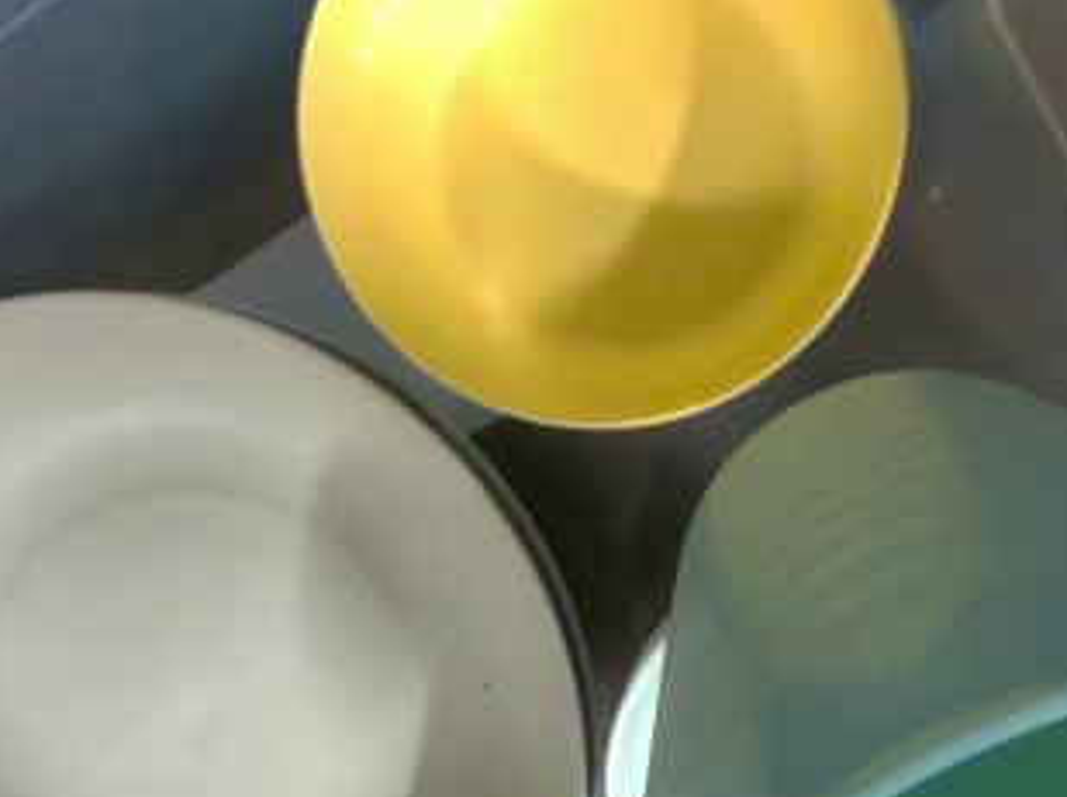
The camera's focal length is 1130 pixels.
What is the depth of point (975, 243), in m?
0.281
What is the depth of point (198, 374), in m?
0.248
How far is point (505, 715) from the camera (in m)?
0.271
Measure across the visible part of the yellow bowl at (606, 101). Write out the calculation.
True size ≈ 11.9 cm
Opposite edges: (302, 155), (899, 155)
Size in pixels = 899 - 302 = 597 px
